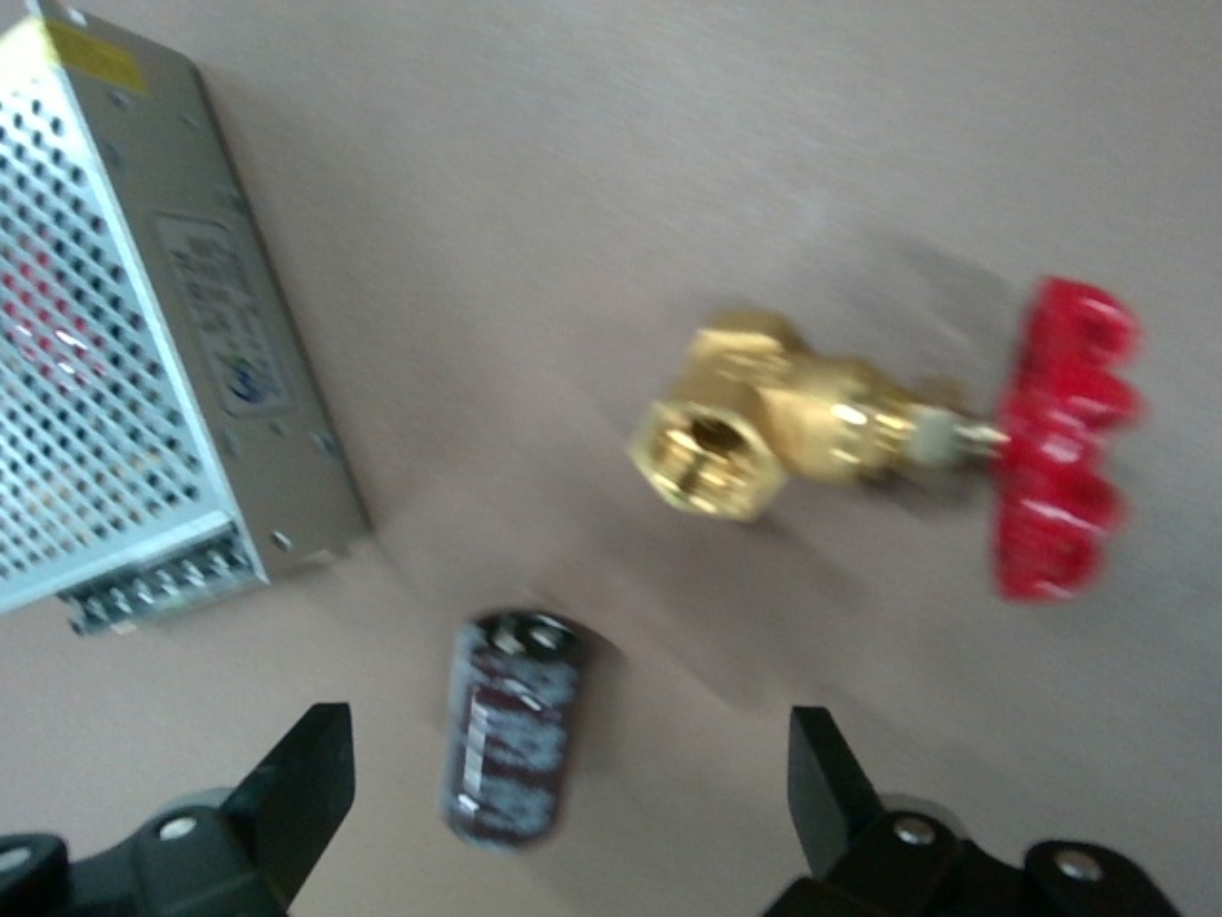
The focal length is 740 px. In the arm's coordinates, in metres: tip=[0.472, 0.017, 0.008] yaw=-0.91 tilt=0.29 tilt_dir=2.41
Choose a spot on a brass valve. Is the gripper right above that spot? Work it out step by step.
Brass valve: at (764, 423)
Where the gripper would land: (570, 746)
Offset right in the image: about 0.043 m
Offset up in the image: about 0.074 m
Image right, in the arm's axes = (cos(yaw), sin(yaw)) = (cos(-0.91), sin(-0.91)) = (0.614, -0.790)
Image up, in the arm's axes = (-sin(yaw), cos(yaw)) = (0.790, 0.614)
Move = offset right * image right + offset up * image up = 0.043 * (0.614, -0.790) + 0.074 * (0.790, 0.614) = (0.085, 0.011) m
Goal = tip + move = (0.472, 0.017) + (0.085, 0.011) = (0.557, 0.028) m
Distance to move = sqrt(0.085^2 + 0.011^2) = 0.086 m
Lined up (within 0.02 m)? 0.086 >= 0.02, so no
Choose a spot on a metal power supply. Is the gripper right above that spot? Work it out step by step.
Metal power supply: at (134, 344)
Where the gripper would land: (570, 746)
Offset right in the image: about -0.089 m
Offset up in the image: about 0.091 m
Image right, in the arm's axes = (cos(yaw), sin(yaw)) = (cos(-0.91), sin(-0.91)) = (0.614, -0.790)
Image up, in the arm's axes = (-sin(yaw), cos(yaw)) = (0.790, 0.614)
Move = offset right * image right + offset up * image up = -0.089 * (0.614, -0.790) + 0.091 * (0.790, 0.614) = (0.017, 0.126) m
Goal = tip + move = (0.472, 0.017) + (0.017, 0.126) = (0.489, 0.143) m
Distance to move = sqrt(0.017^2 + 0.126^2) = 0.127 m
Lined up (within 0.02 m)? 0.127 >= 0.02, so no
